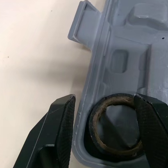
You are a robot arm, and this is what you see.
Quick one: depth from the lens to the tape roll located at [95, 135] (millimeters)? 97 mm
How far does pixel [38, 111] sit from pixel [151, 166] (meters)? 0.093 m
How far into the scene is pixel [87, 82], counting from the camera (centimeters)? 11.0 cm
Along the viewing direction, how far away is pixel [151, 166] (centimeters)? 7.7 cm
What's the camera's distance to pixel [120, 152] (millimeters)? 90 mm
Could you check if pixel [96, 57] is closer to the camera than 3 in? no
